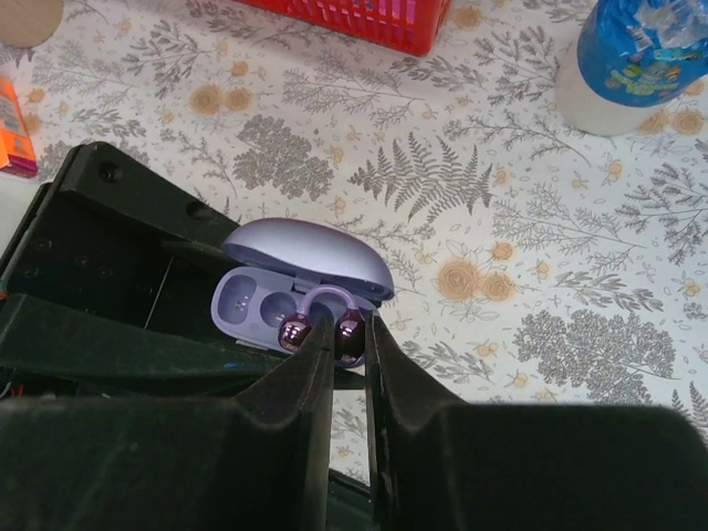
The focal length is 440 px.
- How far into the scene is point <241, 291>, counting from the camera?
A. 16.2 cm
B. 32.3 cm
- A.
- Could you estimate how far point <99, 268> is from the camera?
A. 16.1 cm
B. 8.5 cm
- A.
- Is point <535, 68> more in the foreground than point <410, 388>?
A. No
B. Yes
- A.
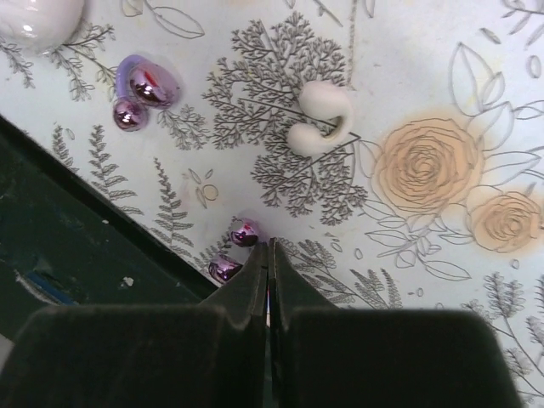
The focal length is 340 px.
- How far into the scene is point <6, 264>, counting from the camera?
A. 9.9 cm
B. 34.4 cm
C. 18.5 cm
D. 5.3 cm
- C.
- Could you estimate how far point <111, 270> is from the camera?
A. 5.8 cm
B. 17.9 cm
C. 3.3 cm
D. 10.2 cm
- B.
